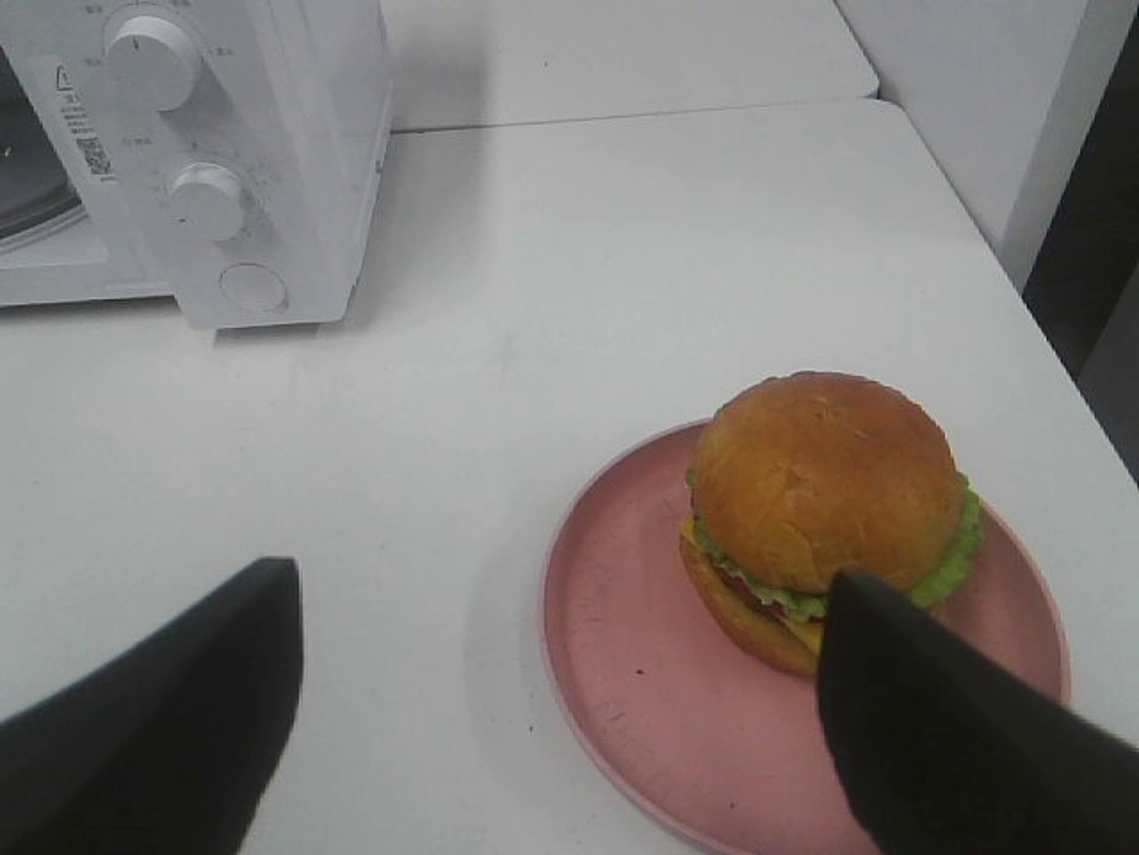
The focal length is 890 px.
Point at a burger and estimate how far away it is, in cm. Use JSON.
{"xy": [821, 472], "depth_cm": 32.2}
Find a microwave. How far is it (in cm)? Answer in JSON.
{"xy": [196, 143], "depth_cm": 43.4}
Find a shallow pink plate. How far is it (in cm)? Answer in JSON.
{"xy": [705, 734], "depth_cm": 35.5}
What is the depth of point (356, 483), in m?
0.460
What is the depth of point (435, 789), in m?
0.353
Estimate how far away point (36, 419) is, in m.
0.510
